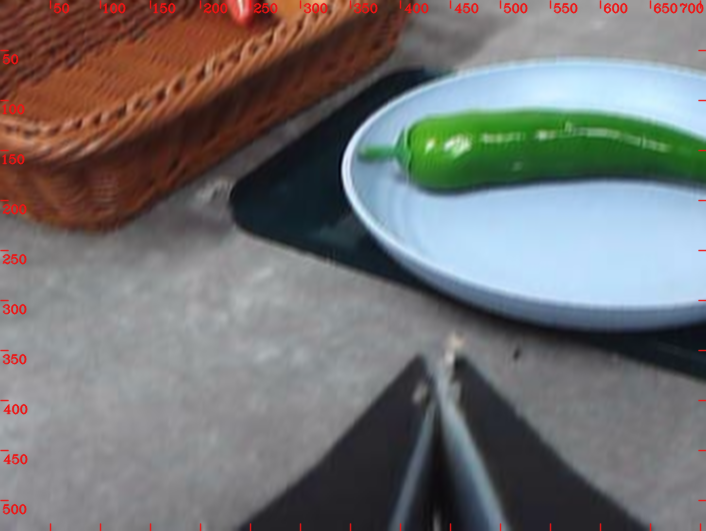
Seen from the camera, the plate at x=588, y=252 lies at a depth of 35.5 cm.
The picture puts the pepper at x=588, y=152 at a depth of 38.2 cm.
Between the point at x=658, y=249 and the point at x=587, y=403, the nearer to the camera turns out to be the point at x=587, y=403.
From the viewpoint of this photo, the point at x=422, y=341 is 33.2 cm away.
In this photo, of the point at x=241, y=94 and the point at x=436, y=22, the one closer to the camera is the point at x=241, y=94.
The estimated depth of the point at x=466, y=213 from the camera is 38.2 cm.
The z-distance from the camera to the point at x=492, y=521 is 8.9 cm.
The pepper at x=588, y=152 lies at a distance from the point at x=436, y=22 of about 21.6 cm.
